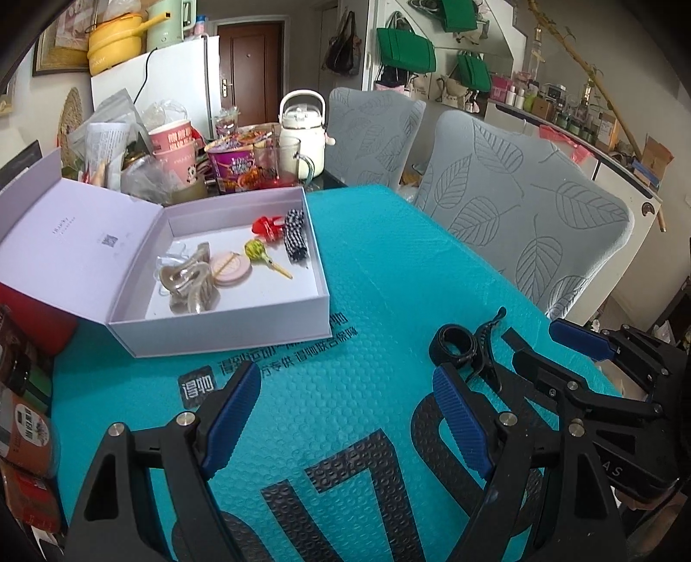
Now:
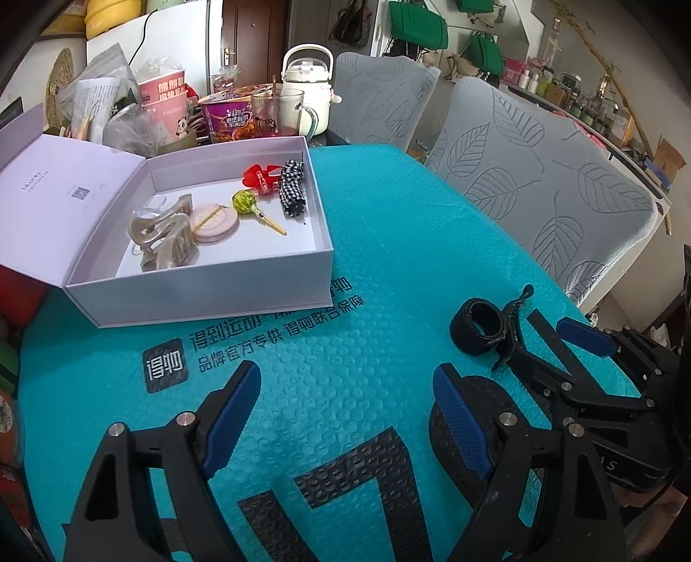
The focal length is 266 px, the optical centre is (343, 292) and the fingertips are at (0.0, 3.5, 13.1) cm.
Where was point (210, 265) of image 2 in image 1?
[232, 309]
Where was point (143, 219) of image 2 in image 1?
[169, 267]
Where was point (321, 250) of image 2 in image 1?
[321, 295]
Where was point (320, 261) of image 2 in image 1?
[320, 303]
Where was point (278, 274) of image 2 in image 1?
[288, 315]
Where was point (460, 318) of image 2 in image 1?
[436, 341]
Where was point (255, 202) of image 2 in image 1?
[264, 249]
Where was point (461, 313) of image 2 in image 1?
[437, 337]
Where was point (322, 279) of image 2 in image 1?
[322, 316]
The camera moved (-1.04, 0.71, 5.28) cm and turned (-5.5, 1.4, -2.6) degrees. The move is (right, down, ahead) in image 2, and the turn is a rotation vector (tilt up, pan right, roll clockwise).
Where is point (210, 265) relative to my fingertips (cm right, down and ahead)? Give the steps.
Match in image 1: (232, 309)
Lens distortion: too large to triangulate
Estimated depth ≈ 14.9 cm
Right of the camera ≈ -8.3 cm
Down from the camera ≈ -1.7 cm
Offset = (right, down, depth) - fingertips = (-8.3, -1.7, 14.9) - (0.0, 3.5, 13.1) = (-8.3, -5.2, 1.8) cm
Would closing now pinch that exact spot? no
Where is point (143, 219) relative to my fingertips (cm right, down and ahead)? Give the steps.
Match in image 1: (169, 267)
Lens distortion: too large to triangulate
Estimated depth ≈ 18.7 cm
Right of the camera ≈ -18.6 cm
Down from the camera ≈ -6.7 cm
Offset = (right, down, depth) - fingertips = (-18.6, -6.7, 18.7) - (0.0, 3.5, 13.1) = (-18.6, -10.2, 5.6) cm
Would closing now pinch that exact spot? no
